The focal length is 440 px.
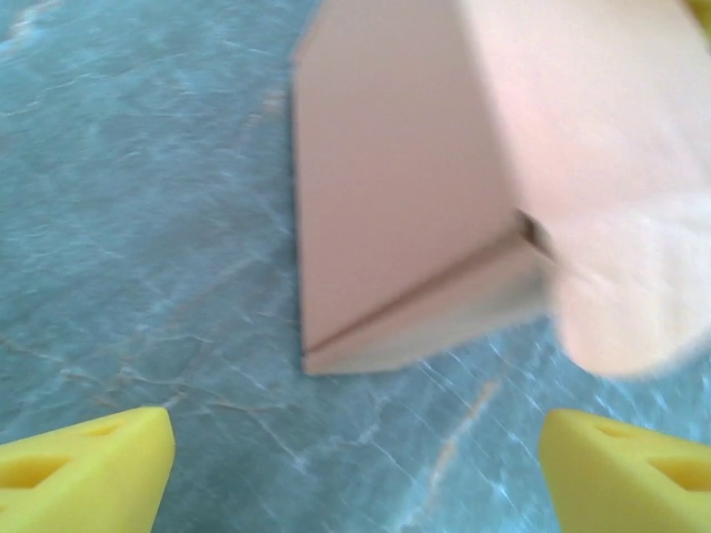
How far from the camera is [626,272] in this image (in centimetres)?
7.5

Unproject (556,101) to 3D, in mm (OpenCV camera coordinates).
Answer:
(40, -32, 84)

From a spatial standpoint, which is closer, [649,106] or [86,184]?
[649,106]

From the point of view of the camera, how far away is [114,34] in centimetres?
20.6

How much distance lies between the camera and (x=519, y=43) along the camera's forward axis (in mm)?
91

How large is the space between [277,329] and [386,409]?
0.052 metres

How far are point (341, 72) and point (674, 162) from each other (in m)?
0.117

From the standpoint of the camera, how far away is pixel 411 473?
16.0 centimetres

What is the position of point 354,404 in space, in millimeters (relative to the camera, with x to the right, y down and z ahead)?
(2, 52, 165)

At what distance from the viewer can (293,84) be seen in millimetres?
211

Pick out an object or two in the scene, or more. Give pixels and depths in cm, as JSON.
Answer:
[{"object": "paper box", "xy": [410, 189], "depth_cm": 11.2}]

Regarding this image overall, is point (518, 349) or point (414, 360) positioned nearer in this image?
point (414, 360)

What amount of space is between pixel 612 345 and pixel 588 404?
14.0cm

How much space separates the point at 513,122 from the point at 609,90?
1.9 centimetres

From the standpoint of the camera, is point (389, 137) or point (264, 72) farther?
point (264, 72)

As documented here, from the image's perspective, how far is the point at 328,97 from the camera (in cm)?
16.9

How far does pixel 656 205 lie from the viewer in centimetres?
7.4

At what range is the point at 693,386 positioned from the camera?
21.6 centimetres
